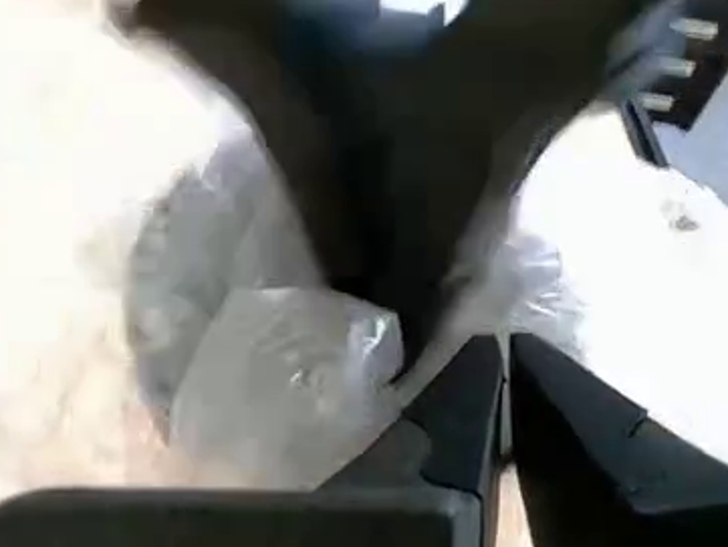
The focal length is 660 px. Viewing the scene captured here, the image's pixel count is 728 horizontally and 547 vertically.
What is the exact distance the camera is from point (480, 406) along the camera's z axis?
79mm

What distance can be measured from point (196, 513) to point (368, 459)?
0.106 ft

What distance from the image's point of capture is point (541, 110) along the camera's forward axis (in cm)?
7.8

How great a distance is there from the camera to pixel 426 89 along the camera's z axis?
84mm

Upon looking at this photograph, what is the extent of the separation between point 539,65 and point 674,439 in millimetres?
45

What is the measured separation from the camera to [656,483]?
0.06m

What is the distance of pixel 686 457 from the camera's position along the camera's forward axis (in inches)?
2.51

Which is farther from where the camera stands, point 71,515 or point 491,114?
point 491,114

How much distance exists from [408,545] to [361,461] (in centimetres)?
3.2

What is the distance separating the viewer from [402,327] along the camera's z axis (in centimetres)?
12.0

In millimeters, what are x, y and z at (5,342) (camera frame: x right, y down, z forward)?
(-96, 18, 187)

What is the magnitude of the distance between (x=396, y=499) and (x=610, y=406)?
0.157 ft

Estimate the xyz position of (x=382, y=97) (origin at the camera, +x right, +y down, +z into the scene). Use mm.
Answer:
(3, -24, 88)

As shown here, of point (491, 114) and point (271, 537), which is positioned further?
point (491, 114)

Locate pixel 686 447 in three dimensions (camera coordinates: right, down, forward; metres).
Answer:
(0.034, 0.018, 0.066)

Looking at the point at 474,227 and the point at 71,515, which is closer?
the point at 71,515

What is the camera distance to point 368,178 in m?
0.10

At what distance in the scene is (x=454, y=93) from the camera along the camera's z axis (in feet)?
0.27

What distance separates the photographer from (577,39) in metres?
0.07

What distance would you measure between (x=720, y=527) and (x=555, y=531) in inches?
1.49
